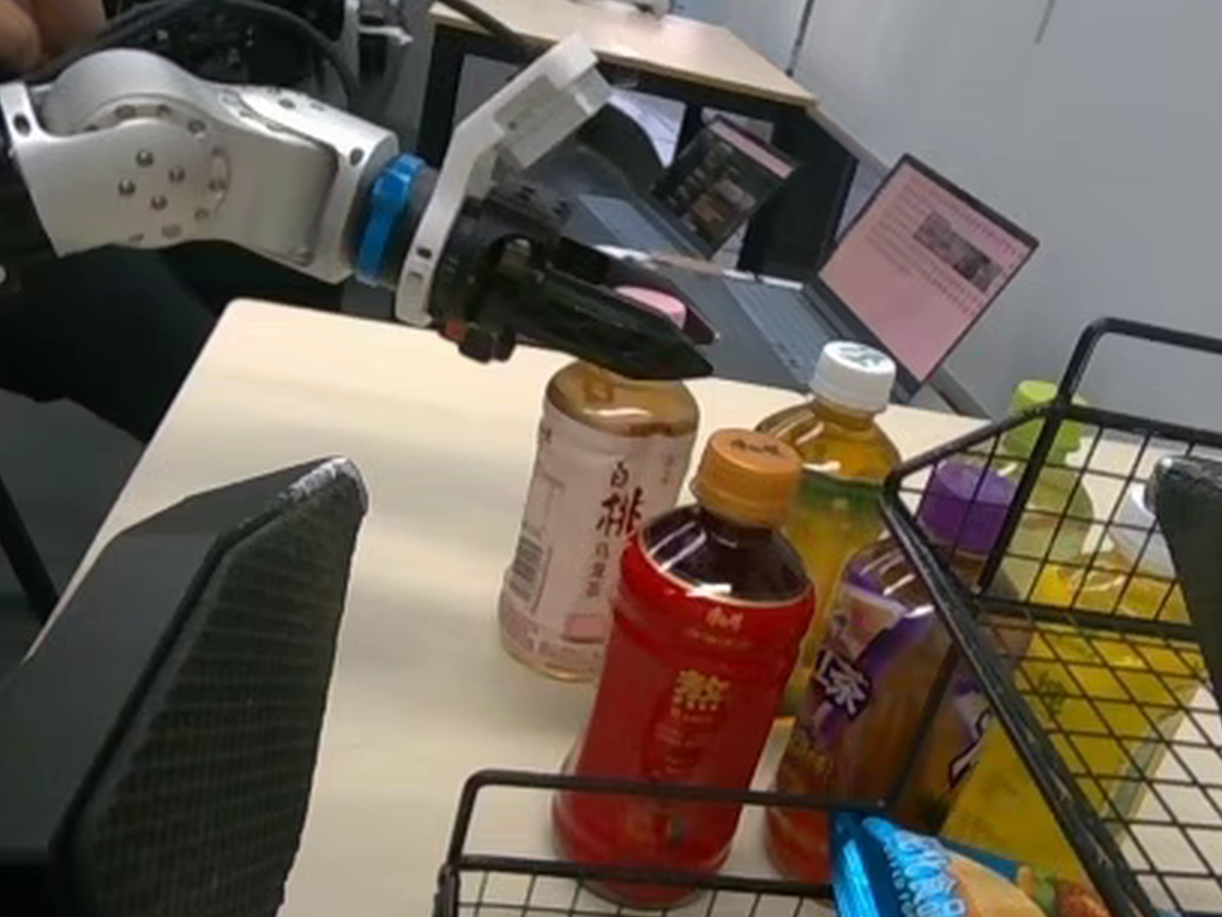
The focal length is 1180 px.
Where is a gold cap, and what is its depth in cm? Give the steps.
Location: (747, 471)
Endpoints: (701, 462), (795, 493)
Apparent size = sqrt((795 - 701)**2 + (493 - 462)**2) = 99 px
Physical size ~ 2.9 cm
Depth = focal length * physical size / apparent size = 1180 * 2.9 / 99 = 34.6 cm
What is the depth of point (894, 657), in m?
0.374
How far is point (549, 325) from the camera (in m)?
0.439
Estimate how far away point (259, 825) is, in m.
0.077
